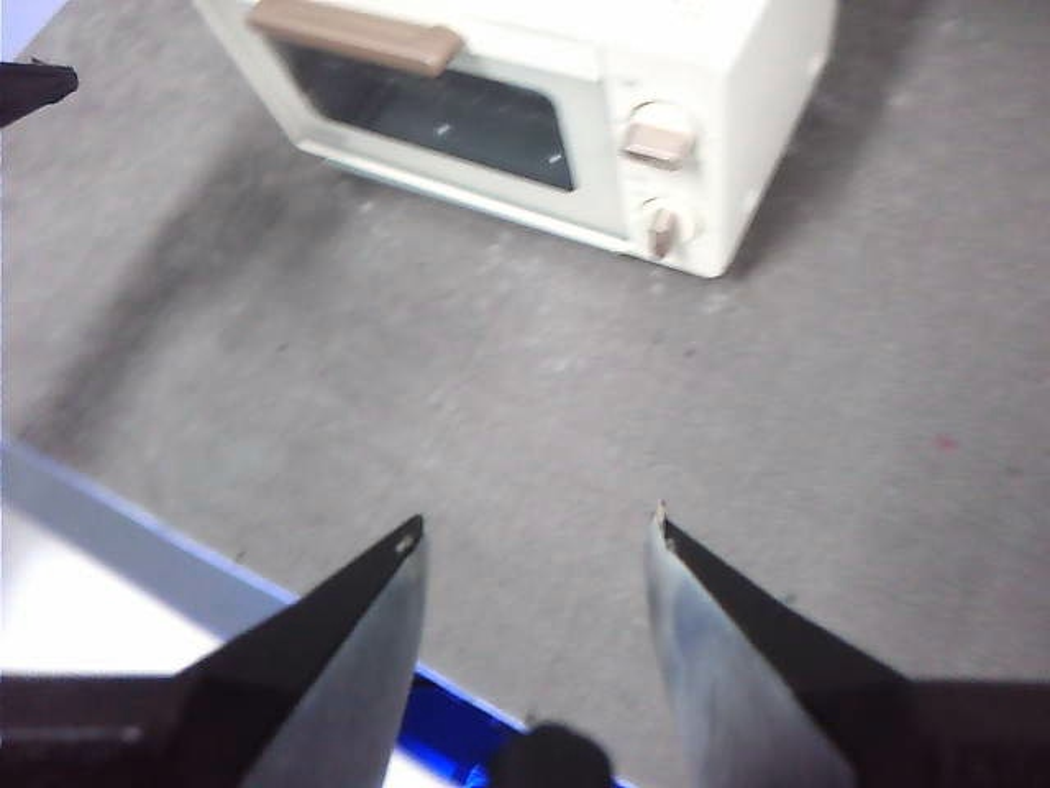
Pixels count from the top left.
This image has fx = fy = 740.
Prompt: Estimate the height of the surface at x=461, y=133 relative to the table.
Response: 0.096 m

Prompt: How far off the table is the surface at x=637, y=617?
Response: 0.000 m

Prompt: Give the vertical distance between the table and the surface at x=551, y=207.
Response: 0.047 m

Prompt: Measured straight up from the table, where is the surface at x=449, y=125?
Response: 0.101 m

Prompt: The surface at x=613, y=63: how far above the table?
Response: 0.189 m

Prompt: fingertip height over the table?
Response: 0.319 m

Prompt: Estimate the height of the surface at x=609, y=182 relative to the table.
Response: 0.092 m

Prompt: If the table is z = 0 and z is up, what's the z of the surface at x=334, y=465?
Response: 0.000 m

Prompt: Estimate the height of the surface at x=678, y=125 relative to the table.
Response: 0.161 m

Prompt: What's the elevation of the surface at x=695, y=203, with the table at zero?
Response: 0.101 m

